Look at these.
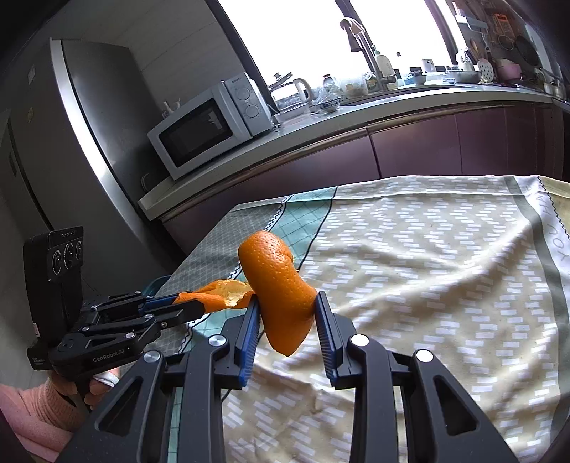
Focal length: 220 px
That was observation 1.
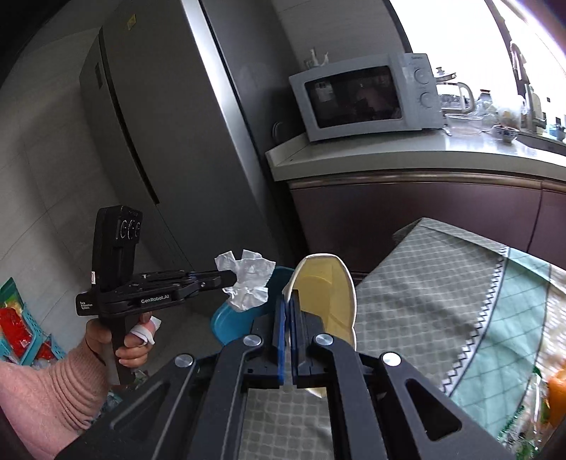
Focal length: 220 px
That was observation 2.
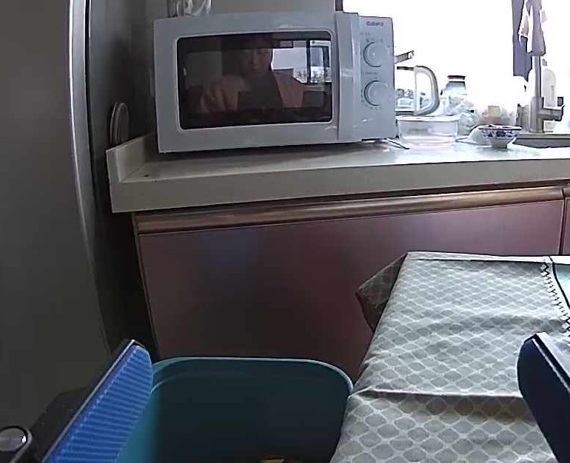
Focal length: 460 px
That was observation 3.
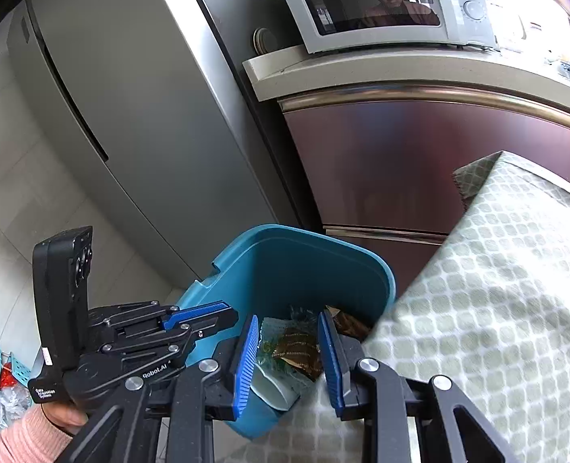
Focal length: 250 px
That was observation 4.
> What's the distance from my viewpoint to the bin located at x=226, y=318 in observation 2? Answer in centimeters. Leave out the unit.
36.8
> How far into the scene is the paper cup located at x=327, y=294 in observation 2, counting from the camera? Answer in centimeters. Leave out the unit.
13.7
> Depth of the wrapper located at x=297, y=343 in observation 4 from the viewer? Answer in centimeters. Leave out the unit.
28.2
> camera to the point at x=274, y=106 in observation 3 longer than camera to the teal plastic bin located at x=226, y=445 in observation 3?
Yes.
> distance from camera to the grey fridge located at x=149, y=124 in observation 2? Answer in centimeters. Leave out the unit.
51.7
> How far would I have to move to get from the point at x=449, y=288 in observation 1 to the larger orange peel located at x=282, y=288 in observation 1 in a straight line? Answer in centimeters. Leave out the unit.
13.6
